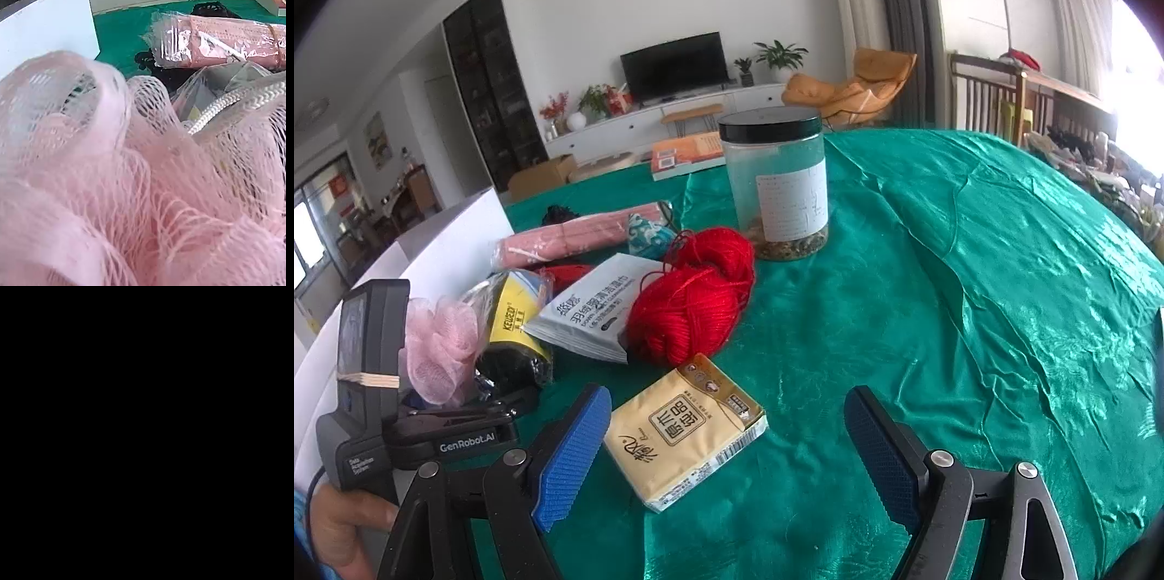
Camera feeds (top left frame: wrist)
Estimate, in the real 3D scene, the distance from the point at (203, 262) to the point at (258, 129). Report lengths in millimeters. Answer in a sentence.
The distance of the point at (203, 262) from the point at (258, 129) is about 33 mm.
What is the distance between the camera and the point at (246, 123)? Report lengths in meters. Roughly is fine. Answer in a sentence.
Seen from the camera, the point at (246, 123) lies at a depth of 0.07 m.
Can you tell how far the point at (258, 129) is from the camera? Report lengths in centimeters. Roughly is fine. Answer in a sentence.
The point at (258, 129) sits 6 cm from the camera.
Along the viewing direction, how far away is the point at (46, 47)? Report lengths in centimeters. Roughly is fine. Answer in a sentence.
The point at (46, 47) lies at roughly 23 cm from the camera.
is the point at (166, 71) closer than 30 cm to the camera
yep
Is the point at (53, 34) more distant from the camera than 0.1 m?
yep
